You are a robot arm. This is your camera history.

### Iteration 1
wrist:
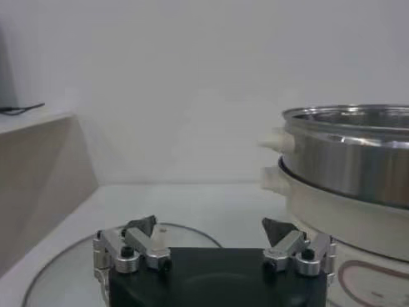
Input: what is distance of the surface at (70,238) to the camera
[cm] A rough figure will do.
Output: 51 cm
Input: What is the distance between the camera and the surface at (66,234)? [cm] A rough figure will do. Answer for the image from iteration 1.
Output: 52 cm

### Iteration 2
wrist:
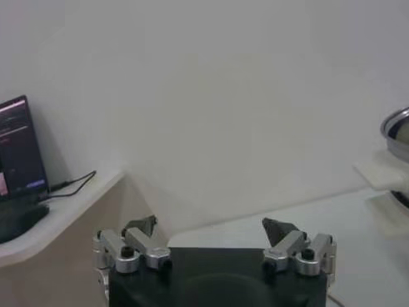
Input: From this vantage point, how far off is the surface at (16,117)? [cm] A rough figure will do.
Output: 65 cm
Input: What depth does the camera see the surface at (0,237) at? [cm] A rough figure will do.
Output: 42 cm
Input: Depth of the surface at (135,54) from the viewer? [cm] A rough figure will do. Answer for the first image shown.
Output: 67 cm
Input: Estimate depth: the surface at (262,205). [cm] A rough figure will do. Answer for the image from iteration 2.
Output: 67 cm
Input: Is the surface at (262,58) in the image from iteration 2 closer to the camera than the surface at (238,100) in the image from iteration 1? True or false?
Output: True
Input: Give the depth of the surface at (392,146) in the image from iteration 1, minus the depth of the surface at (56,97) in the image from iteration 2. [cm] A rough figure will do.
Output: -42 cm
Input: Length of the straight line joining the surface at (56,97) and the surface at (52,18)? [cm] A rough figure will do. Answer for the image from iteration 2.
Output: 18 cm
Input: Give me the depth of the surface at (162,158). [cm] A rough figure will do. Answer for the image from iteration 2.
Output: 67 cm
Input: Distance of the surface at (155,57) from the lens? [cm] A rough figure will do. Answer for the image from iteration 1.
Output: 67 cm
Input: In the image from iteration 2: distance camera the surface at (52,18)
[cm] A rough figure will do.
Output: 62 cm
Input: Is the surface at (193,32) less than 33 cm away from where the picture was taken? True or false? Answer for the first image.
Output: False
